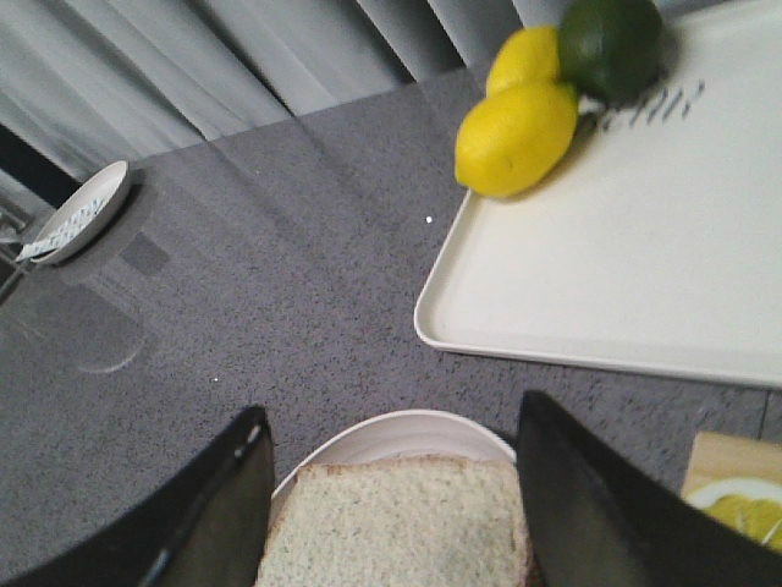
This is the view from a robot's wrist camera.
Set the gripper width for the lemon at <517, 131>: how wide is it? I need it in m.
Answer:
That'd be about 0.07 metres.
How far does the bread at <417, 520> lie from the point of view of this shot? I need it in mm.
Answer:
It's about 264 millimetres away.
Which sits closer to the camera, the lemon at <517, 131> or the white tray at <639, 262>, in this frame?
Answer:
The white tray is closest.
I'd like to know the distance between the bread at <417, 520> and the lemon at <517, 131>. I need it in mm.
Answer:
Close to 244 millimetres.
